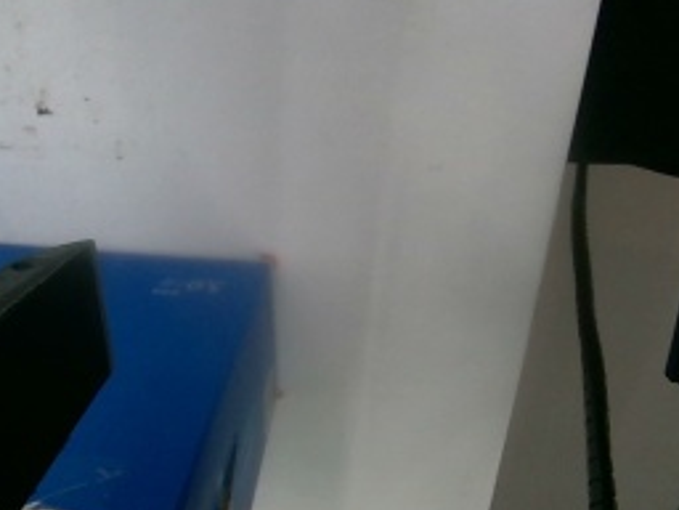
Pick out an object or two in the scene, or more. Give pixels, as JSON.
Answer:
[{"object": "black cable", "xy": [590, 359]}]

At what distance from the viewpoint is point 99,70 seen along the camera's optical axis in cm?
26.7

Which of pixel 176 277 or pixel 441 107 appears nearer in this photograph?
pixel 441 107

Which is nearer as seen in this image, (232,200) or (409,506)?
(232,200)

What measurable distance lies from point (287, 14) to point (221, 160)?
3.05 inches

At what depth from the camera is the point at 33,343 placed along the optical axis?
7.5 cm

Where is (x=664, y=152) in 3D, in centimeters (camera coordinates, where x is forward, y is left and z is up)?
(40.2, -22.7, 7.1)

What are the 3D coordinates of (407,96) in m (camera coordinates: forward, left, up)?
(0.264, -0.031, 0.073)

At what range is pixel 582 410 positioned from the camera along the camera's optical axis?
1.173 m

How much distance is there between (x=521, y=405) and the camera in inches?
46.39

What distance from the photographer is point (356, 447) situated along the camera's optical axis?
0.375m

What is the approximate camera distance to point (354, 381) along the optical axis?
13.68 inches

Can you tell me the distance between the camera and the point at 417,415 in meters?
0.358

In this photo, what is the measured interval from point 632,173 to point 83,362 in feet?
3.199

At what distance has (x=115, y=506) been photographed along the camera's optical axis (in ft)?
0.580

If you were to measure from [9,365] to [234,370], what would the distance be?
0.173 m

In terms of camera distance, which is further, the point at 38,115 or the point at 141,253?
the point at 141,253

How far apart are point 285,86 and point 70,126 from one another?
112 millimetres
